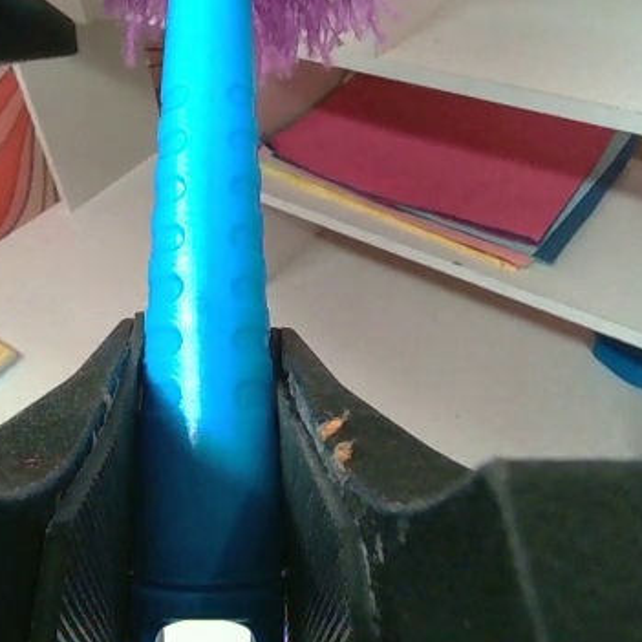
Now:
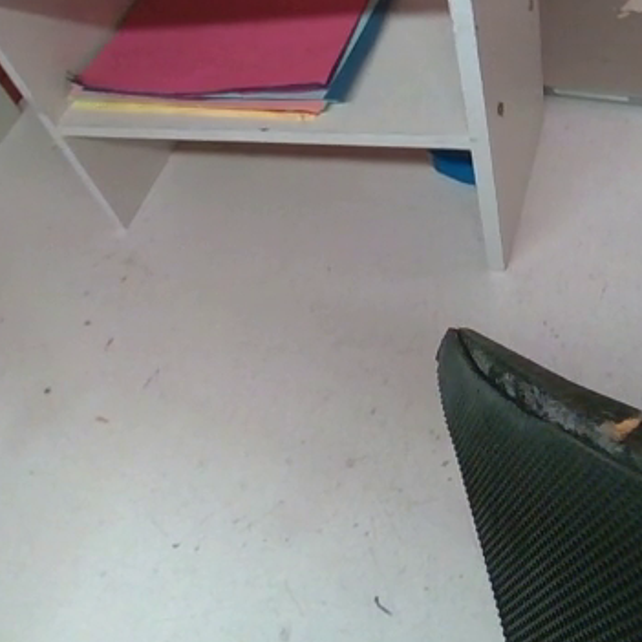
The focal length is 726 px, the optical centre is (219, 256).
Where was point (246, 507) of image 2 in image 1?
out of view
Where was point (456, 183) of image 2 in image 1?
[616, 379]
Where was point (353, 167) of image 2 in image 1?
[504, 320]
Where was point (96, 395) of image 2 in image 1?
hidden
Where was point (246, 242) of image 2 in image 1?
[374, 357]
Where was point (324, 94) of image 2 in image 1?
[533, 251]
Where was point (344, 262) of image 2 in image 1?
[476, 417]
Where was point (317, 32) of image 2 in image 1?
[534, 184]
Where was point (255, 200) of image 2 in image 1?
[392, 317]
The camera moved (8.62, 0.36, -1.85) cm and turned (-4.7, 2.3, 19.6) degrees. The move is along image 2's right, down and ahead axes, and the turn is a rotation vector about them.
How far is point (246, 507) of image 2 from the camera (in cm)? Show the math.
Match in image 1: out of view, so can't triangulate
Depth: about 43.8 cm
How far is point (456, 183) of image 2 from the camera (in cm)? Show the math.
Match in image 1: (616, 379)
Lens distortion: small
Corrected for the turn = (616, 379) rotated by (4.7, -2.3, -19.6) degrees = (586, 186)
Disparity in x = 586 - 456 = 130 px
Pixels from centre = 586 - 219 = 367 px
Depth = (focal length * move right - pixels from centre * move ahead) / disparity = (726 * 8.62 - 367 * (-1.85)) / 130 = (6258.12 - (-678.95)) / 130 = 6937.07 / 130 = 53.4 cm
